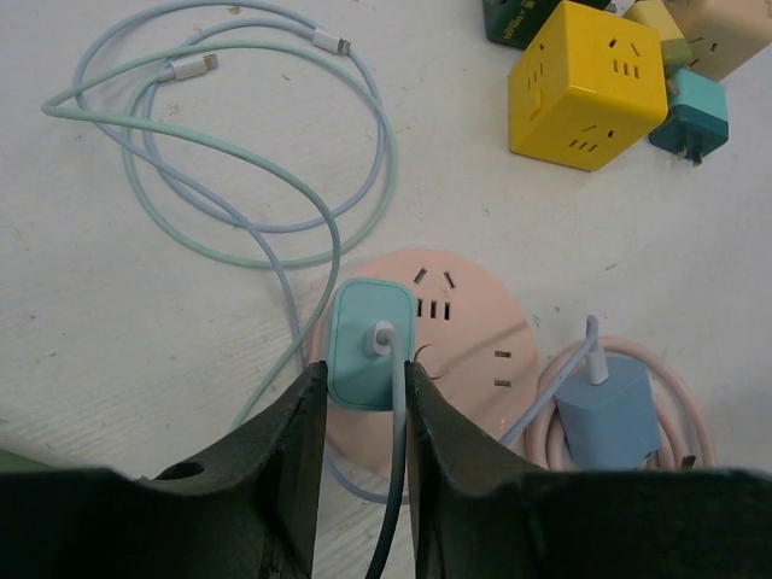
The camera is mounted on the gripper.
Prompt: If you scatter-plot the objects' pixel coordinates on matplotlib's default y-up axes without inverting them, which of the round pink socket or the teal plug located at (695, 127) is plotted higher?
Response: the round pink socket

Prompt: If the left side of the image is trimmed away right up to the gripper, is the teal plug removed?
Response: no

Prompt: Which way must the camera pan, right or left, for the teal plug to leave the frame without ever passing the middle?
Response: left

